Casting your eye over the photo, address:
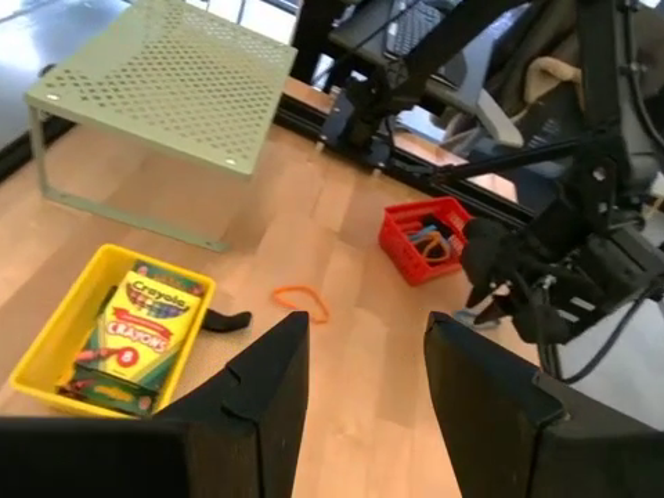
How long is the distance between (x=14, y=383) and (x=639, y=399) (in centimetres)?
218.0

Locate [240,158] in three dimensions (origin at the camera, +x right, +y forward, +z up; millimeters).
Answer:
(-87, 420, 85)

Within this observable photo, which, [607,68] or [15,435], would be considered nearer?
[15,435]

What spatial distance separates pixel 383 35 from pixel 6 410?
35.31 inches

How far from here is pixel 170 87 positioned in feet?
1.476

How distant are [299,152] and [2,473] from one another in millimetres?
695

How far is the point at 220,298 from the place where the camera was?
0.481 m

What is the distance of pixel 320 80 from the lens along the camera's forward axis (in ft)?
3.345

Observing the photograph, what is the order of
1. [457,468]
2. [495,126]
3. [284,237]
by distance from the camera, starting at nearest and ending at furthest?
[457,468] → [284,237] → [495,126]

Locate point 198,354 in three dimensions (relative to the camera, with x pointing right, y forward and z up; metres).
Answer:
(-0.130, 0.430, -0.102)

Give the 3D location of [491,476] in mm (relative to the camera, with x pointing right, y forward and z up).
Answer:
(26, 72, -37)

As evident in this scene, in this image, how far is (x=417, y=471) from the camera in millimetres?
439

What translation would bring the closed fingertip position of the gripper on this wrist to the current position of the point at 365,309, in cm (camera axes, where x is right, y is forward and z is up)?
(3.3, 44.2, -5.3)

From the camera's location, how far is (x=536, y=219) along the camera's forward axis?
503 mm

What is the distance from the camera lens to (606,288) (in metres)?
0.447

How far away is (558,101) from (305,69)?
28.96 inches

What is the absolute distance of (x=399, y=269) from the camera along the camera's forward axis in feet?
2.026

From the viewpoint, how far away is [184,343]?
1.257 ft

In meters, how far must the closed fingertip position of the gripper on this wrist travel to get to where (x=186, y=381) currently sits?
0.348

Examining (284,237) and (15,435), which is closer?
(15,435)

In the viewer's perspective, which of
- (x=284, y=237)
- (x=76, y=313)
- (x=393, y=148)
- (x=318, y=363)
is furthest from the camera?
(x=393, y=148)

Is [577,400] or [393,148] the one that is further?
[393,148]

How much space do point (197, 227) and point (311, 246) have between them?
0.146 meters

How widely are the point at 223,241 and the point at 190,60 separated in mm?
206

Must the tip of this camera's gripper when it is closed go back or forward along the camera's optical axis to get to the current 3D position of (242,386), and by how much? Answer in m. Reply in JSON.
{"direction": "back", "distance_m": 0.042}

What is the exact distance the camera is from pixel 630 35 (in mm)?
424

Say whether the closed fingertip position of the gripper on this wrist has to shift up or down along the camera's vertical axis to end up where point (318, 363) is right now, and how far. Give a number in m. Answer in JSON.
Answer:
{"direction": "down", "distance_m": 0.101}
